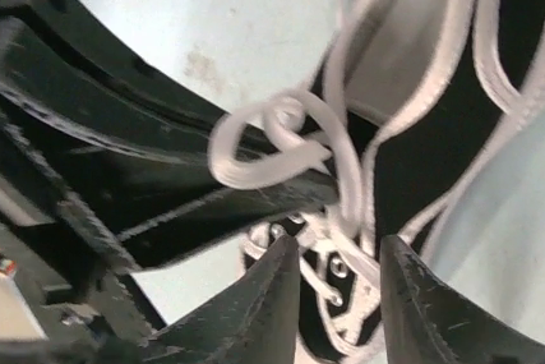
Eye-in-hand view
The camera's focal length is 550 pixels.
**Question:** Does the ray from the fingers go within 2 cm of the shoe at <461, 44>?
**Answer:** no

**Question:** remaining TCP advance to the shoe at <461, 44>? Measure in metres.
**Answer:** 0.058 m forward.

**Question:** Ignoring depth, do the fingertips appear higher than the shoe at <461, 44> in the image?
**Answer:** No.

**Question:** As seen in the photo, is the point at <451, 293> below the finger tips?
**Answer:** Yes.

